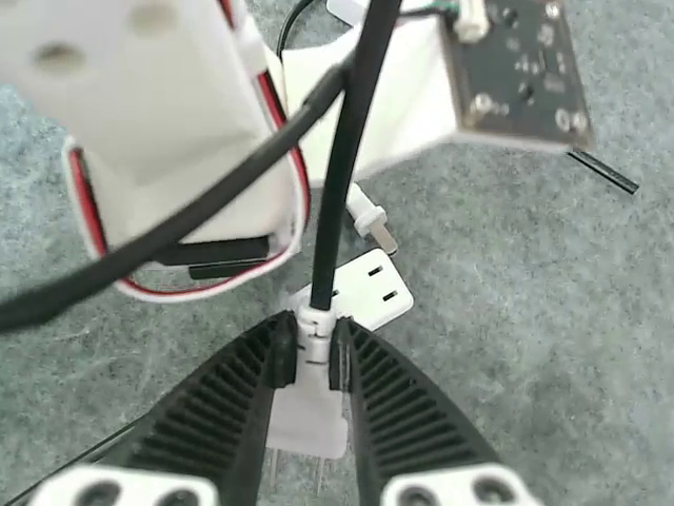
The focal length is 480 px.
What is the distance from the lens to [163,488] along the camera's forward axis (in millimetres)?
71

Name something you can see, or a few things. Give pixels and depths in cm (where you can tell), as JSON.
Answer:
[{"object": "stiff black cable", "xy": [342, 170]}, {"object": "outlet block", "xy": [358, 290], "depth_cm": 21.2}]

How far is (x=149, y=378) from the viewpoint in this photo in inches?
8.02

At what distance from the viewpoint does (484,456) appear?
82 mm

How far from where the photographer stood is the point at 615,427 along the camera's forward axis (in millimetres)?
222

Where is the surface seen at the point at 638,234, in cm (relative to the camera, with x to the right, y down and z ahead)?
(15.8, -0.7, 24.8)

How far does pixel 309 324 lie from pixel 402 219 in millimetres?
119

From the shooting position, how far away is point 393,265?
0.711 feet

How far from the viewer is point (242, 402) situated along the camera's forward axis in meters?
0.097

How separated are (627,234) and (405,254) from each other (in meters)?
0.118

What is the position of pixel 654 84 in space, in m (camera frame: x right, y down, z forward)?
(0.184, -0.094, 0.274)

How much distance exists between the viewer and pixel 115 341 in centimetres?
20.6

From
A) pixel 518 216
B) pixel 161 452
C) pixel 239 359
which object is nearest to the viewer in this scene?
pixel 161 452

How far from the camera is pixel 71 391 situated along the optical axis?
199 millimetres

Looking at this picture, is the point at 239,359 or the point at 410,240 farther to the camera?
the point at 410,240

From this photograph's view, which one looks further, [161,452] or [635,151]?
[635,151]

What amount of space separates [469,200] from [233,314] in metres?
0.129

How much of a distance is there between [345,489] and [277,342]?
0.117 metres
